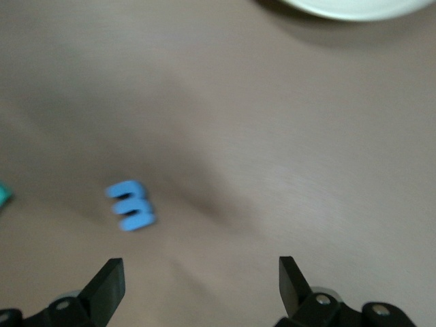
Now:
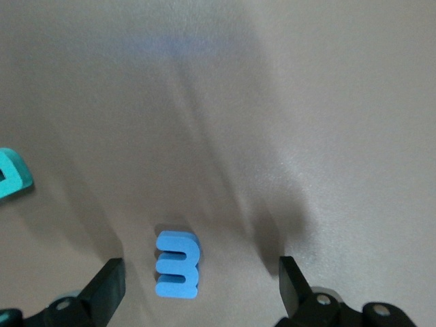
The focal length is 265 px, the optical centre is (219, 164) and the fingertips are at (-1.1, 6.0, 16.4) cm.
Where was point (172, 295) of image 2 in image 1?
[134, 226]
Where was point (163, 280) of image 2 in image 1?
[124, 217]
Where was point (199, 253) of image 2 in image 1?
[144, 189]
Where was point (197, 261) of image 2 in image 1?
[143, 194]
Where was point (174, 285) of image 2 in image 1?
[133, 217]
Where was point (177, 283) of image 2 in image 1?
[135, 215]
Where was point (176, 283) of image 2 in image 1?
[134, 216]
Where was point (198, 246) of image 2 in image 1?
[142, 185]
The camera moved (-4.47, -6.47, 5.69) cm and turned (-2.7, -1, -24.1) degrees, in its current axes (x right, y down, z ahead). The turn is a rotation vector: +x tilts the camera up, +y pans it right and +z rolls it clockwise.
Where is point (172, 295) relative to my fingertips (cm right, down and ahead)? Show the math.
Match in image 1: (134, 226)
Lens distortion: small
Without the rotation = (134, 226) rotated by (2.7, 1, 24.1) degrees = (124, 175)
Disparity in y = 175 − 295 = -120 px
Pixels from centre = 175 − 164 = 11 px
Depth = (focal length × move down − pixels from centre × move ahead) / disparity = (265 × (-6.47) − 11 × 5.69) / (-120) = (-1714.55 − 62.59) / (-120) = -1777.14 / (-120) = 14.8 cm
Right of the camera = (x − centre x) × depth / focal length = (172 − 219) × 14.8 / 265 = -2.6 cm
Down from the camera = (y − centre y) × depth / focal length = (295 − 164) × 14.8 / 265 = 7.3 cm
From the fingertips = (right, down, depth) − fingertips = (-2.6, 7.3, 14.8) − (-1.1, 6.0, 16.4) = (-1.5, 1.3, -1.6) cm
Is that point where the fingertips would close? maybe
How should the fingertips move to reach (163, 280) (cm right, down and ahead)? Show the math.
Match in image 1: (124, 217)
Lens distortion: small
Without the rotation = (124, 217) rotated by (2.7, 1, 24.1) degrees = (119, 162)
Disparity in y = 162 − 280 = -118 px
Pixels from centre = 162 − 164 = -2 px
Depth = (focal length × move down − pixels from centre × move ahead) / disparity = (265 × (-6.47) − (-2) × 5.69) / (-118) = (-1714.55 − (-11.38)) / (-118) = -1703.17 / (-118) = 14.4 cm
Right of the camera = (x − centre x) × depth / focal length = (163 − 219) × 14.4 / 265 = -3.0 cm
Down from the camera = (y − centre y) × depth / focal length = (280 − 164) × 14.4 / 265 = 6.3 cm
From the fingertips = (right, down, depth) − fingertips = (-3.0, 6.3, 14.4) − (-1.1, 6.0, 16.4) = (-1.9, 0.3, -2.0) cm
Is that point where the fingertips would close? yes
